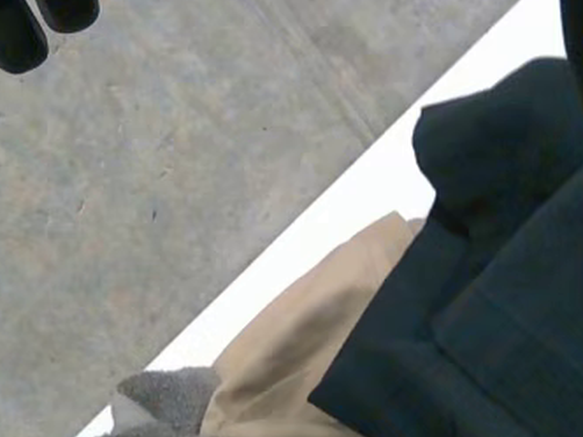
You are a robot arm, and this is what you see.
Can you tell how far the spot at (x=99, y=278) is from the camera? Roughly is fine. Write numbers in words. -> six hundred nine millimetres
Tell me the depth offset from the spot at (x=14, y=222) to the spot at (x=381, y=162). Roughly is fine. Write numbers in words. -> ninety-two millimetres
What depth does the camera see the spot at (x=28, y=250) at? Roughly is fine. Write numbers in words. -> five hundred eighty millimetres
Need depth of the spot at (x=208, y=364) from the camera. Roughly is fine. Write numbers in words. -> five hundred ninety-seven millimetres
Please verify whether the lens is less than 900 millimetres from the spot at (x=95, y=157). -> yep
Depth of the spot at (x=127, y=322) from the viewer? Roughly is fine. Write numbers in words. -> six hundred twenty-seven millimetres
